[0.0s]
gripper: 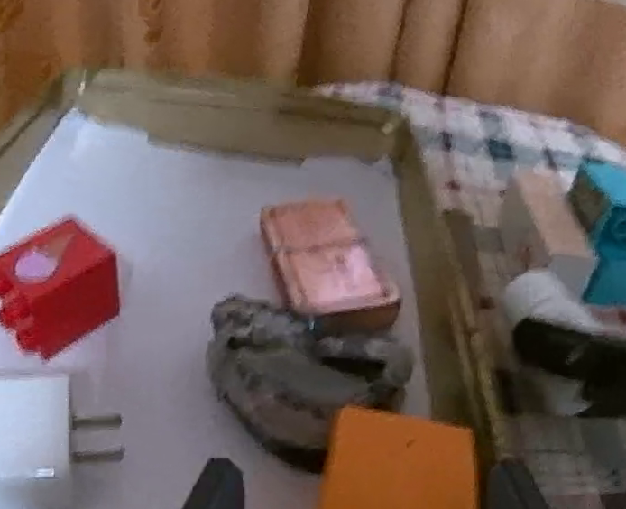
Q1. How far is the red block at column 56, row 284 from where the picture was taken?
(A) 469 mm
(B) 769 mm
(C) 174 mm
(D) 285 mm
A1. C

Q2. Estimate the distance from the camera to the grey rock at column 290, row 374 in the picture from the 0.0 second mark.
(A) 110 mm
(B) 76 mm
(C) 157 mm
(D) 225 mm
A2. C

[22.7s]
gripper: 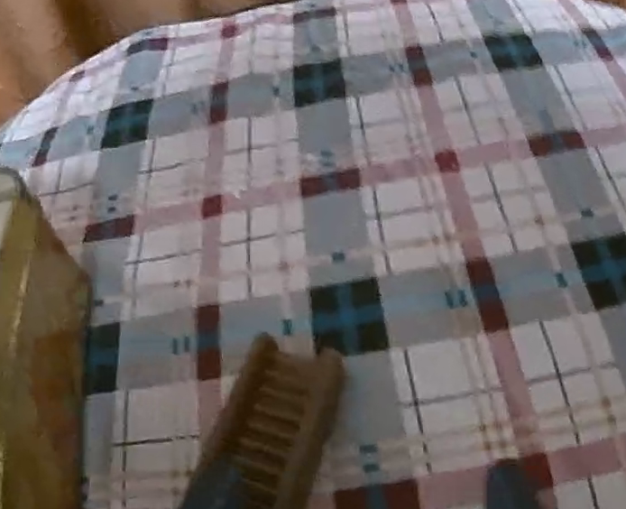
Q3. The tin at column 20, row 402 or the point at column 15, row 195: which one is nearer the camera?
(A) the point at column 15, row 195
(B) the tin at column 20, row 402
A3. B

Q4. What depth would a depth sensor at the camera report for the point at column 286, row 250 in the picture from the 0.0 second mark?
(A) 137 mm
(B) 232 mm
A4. B

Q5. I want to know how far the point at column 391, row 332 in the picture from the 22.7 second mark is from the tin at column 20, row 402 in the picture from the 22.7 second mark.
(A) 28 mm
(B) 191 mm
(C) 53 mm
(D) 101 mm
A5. D

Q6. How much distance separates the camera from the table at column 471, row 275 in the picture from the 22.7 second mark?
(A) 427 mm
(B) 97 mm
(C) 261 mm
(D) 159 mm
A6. D

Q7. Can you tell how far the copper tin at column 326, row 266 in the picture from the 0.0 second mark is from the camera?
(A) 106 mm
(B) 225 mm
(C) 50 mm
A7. B

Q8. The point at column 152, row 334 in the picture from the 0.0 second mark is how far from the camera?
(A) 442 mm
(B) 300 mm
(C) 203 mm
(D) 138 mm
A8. C

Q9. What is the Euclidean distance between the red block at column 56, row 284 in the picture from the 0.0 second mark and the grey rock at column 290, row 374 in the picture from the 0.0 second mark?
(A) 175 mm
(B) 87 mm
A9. B

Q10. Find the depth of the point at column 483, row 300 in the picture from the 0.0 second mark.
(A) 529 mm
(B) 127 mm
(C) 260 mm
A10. C

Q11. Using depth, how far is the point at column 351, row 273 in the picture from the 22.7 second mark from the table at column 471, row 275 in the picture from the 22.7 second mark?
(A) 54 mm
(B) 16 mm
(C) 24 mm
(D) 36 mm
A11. D

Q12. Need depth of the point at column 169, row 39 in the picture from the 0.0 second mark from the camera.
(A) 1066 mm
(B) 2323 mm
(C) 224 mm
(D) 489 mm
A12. D

